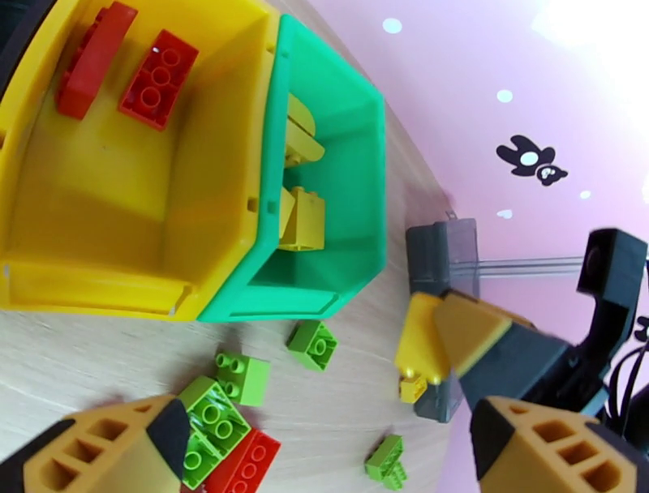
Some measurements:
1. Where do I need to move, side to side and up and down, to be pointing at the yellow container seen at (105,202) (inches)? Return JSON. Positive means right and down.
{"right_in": -5, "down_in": -1}
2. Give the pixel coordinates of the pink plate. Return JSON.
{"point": null}
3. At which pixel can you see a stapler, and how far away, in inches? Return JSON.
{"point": null, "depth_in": null}
